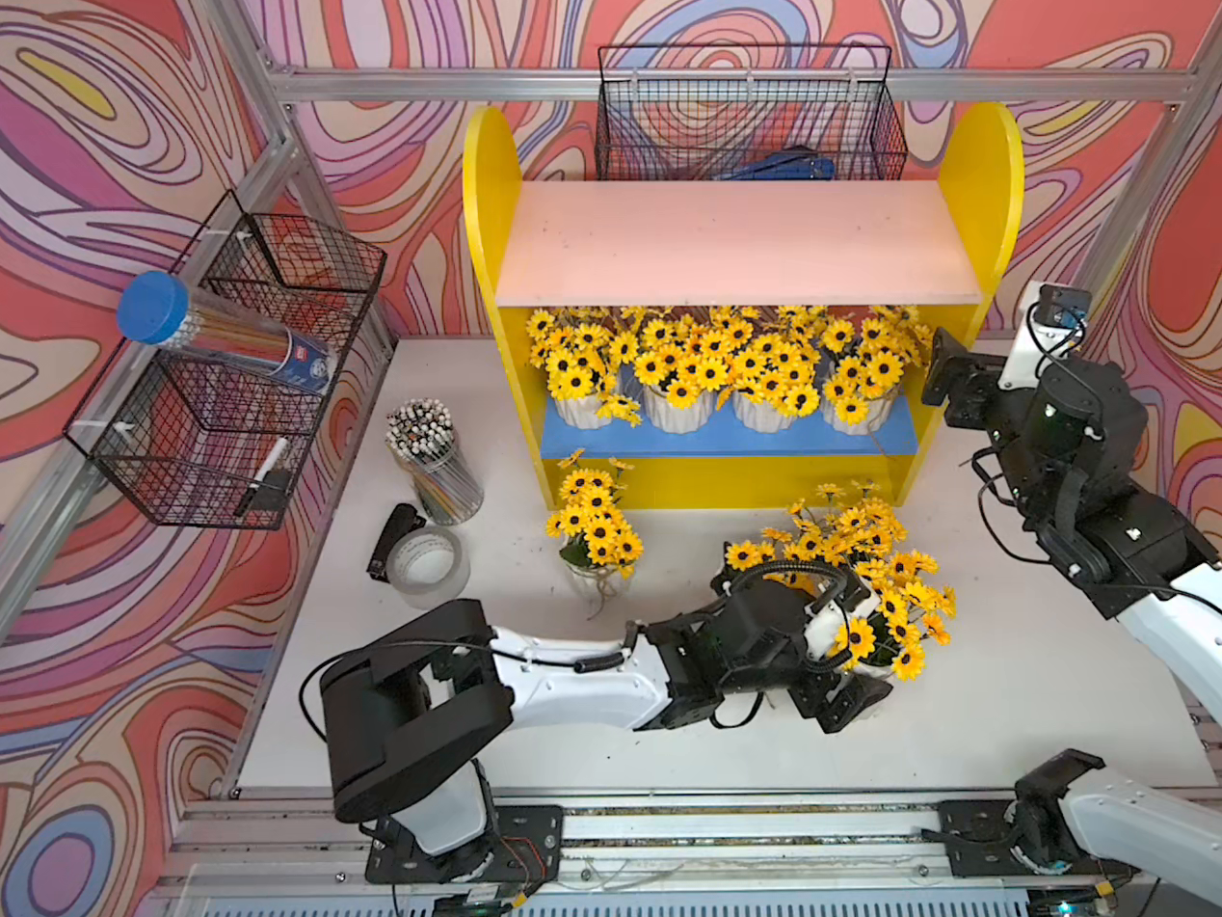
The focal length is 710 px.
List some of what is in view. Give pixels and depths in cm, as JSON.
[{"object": "blue item in rear basket", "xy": [803, 163], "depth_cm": 89.6}, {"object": "blue capped pencil tube", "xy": [163, 311], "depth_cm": 62.5}]
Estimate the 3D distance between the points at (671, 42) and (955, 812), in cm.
96.1
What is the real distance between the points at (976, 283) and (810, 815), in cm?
59.9
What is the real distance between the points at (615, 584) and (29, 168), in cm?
69.9
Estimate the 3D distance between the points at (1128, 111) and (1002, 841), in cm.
92.5
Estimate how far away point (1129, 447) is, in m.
0.48
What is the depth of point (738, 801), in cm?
77.3
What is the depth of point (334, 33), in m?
0.87
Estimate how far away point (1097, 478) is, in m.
0.49
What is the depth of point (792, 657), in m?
0.69
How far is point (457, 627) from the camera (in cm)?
47.6
